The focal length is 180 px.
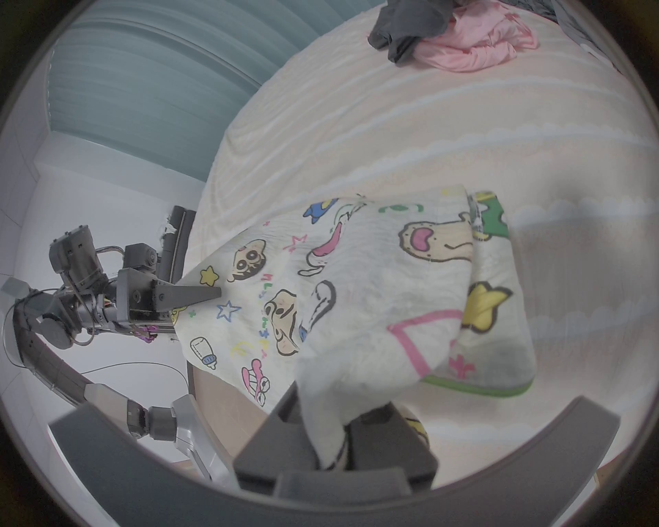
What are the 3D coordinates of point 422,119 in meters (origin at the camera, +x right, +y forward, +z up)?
(0.099, 0.142, 0.153)

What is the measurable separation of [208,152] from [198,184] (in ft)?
1.970

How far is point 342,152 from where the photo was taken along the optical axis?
20.5 cm

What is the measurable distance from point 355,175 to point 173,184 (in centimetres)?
269.3

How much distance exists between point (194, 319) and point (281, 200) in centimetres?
20.4

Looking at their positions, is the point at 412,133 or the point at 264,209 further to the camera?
the point at 264,209

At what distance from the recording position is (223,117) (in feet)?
3.894

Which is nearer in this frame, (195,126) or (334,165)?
(334,165)

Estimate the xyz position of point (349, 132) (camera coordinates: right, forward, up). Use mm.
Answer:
(27, 204, 175)

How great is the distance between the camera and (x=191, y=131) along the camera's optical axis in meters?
1.235

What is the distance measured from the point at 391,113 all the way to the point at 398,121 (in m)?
0.022

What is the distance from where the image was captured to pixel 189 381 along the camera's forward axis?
73.81 inches

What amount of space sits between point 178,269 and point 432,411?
100.14 inches

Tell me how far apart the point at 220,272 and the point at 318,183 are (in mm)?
169

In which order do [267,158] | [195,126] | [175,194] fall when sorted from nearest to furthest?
1. [267,158]
2. [195,126]
3. [175,194]

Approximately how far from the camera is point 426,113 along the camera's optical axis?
5.48 inches

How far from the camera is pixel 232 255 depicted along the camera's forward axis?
20.5cm

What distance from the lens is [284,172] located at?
284 mm

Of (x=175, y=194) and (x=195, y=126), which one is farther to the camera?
(x=175, y=194)

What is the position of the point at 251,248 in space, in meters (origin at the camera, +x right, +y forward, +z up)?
(-0.093, 0.203, 0.018)

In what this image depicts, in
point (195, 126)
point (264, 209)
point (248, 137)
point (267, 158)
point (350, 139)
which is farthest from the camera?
point (195, 126)

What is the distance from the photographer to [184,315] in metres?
0.153

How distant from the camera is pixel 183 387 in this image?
179.0 cm
